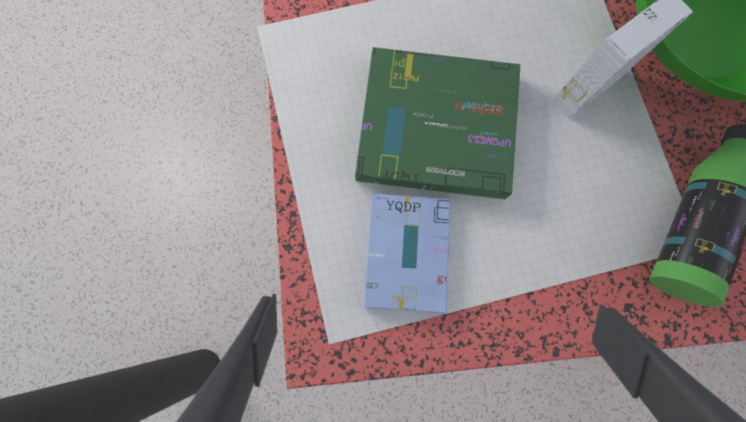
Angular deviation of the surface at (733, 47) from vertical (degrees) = 90 degrees
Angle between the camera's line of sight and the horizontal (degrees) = 78 degrees
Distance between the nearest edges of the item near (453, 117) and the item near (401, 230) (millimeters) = 8 mm
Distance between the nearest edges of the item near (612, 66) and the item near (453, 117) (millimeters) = 38 mm
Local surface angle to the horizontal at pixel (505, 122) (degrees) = 0 degrees
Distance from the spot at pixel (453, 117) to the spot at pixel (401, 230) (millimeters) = 113 mm
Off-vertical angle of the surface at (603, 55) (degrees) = 0 degrees
